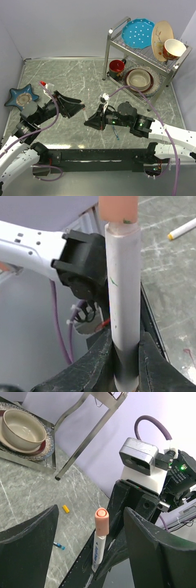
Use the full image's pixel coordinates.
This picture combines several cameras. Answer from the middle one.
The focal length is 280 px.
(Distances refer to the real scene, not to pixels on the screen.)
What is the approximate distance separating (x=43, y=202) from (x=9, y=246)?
0.30m

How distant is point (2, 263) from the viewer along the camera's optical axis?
0.76 metres

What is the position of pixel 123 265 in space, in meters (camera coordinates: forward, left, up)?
(0.101, -0.009, 0.010)

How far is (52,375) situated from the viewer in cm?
52.3

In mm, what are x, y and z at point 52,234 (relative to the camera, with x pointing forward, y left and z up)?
(417, 64, 85)

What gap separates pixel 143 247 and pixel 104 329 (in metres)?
0.18

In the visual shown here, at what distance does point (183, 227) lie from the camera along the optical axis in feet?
1.61

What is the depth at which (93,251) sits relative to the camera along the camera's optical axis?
40.3 cm

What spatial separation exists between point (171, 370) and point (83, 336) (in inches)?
17.08

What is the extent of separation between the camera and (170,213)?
0.54 metres

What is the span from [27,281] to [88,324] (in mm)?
267

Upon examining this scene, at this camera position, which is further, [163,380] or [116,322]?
[116,322]

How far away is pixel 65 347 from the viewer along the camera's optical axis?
534 millimetres

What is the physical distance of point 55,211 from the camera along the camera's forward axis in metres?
0.70

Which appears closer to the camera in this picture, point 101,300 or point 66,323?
point 101,300

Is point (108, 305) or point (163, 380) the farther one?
point (108, 305)

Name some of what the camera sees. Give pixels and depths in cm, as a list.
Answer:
- white pen [121,284]: 10.5 cm

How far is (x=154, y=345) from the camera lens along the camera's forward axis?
0.383ft
